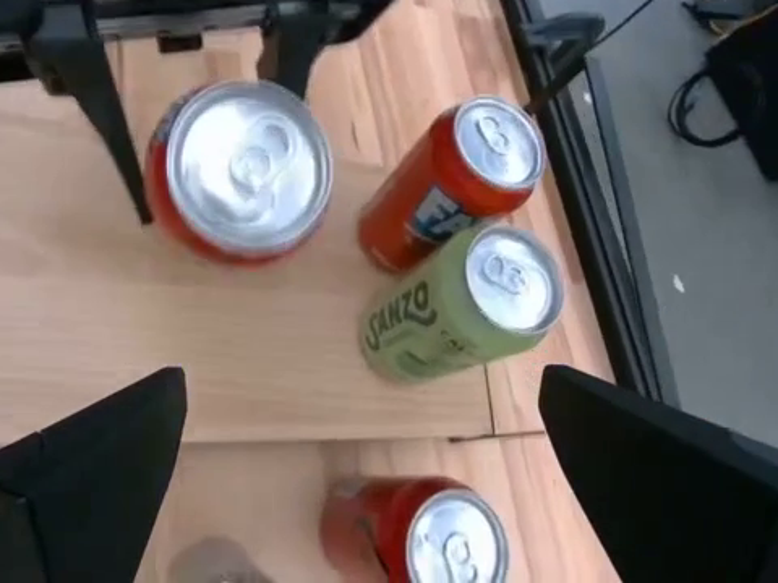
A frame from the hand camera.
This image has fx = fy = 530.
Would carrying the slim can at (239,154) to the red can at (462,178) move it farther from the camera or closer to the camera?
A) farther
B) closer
A
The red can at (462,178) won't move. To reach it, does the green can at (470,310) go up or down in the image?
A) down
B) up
B
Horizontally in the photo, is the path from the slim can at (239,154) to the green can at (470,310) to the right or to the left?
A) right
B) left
A
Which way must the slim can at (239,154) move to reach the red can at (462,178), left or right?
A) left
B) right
B
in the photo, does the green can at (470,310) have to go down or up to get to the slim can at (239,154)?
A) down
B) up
B
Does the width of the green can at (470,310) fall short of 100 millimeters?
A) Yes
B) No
A
